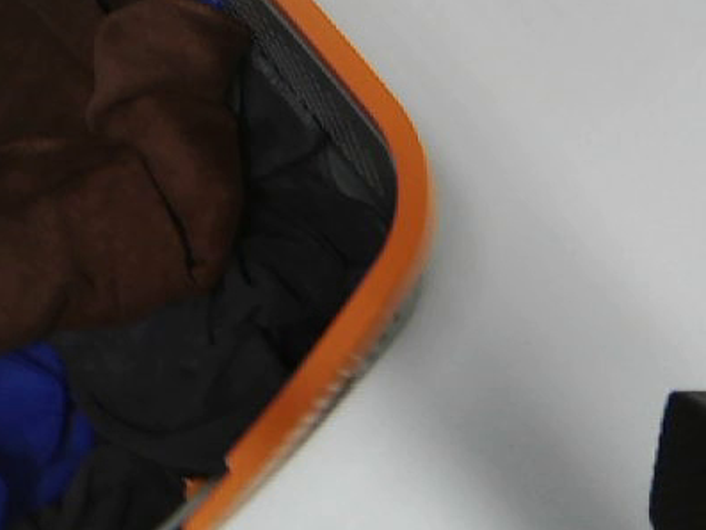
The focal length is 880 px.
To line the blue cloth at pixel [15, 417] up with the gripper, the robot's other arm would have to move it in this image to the right.
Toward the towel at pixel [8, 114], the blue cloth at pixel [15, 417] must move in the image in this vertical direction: up.
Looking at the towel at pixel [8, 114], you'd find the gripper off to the right in this shot.
